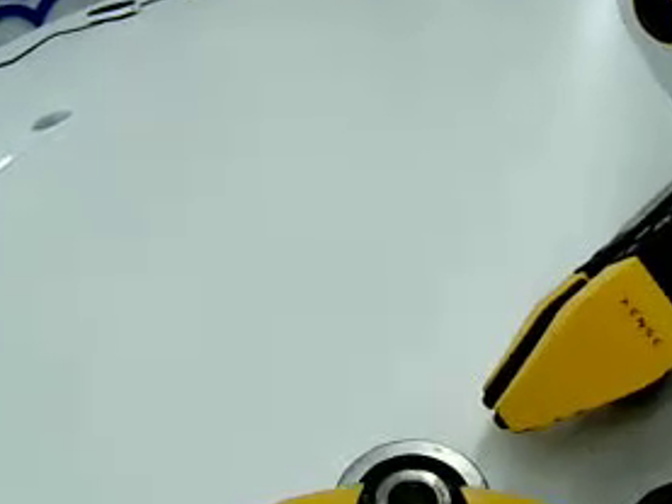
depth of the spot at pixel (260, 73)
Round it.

17 in

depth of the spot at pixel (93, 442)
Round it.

6 in

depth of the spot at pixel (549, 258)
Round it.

9 in

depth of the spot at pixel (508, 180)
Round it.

11 in

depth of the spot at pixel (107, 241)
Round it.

10 in

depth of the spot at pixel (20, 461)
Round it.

6 in

